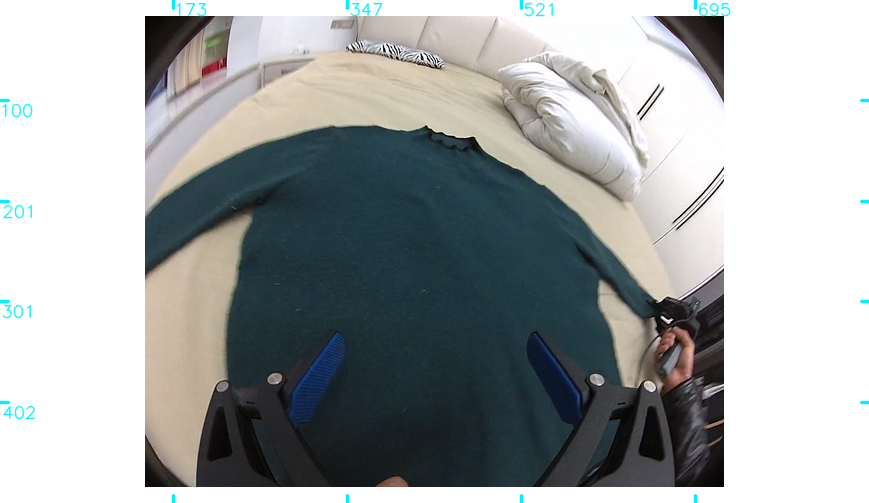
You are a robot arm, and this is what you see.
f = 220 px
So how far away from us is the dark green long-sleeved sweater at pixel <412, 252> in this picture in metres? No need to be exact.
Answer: The depth of the dark green long-sleeved sweater at pixel <412, 252> is 0.20 metres.
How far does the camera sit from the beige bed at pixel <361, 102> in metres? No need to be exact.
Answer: Along the camera's viewing axis, the beige bed at pixel <361, 102> is 0.35 metres out.
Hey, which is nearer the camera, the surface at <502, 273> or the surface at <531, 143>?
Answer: Between the surface at <502, 273> and the surface at <531, 143>, the one that comes first in depth is the surface at <502, 273>.
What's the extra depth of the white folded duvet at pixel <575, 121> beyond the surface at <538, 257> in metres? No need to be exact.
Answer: How much farther the white folded duvet at pixel <575, 121> is than the surface at <538, 257> from the camera: 0.16 metres.
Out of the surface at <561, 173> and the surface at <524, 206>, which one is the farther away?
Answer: For the surface at <561, 173> versus the surface at <524, 206>, the deeper object is the surface at <561, 173>.
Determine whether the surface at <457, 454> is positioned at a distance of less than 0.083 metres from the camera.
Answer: No
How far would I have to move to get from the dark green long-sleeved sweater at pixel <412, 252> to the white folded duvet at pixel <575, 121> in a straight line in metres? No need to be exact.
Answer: Measured point to point, the dark green long-sleeved sweater at pixel <412, 252> and the white folded duvet at pixel <575, 121> are 0.60 metres apart.
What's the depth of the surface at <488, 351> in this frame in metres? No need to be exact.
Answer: As far as I can tell, the surface at <488, 351> is 0.18 metres from the camera.
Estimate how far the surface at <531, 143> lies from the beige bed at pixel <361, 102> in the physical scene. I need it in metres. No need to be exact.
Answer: Taking depth into account, the beige bed at pixel <361, 102> and the surface at <531, 143> are 0.48 metres apart.
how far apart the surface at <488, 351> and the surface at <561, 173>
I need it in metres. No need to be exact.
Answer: The real-world distance between the surface at <488, 351> and the surface at <561, 173> is approximately 0.54 metres.
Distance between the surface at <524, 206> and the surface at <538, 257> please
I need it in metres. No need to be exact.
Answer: The segment joining the surface at <524, 206> and the surface at <538, 257> has a length of 0.09 metres.
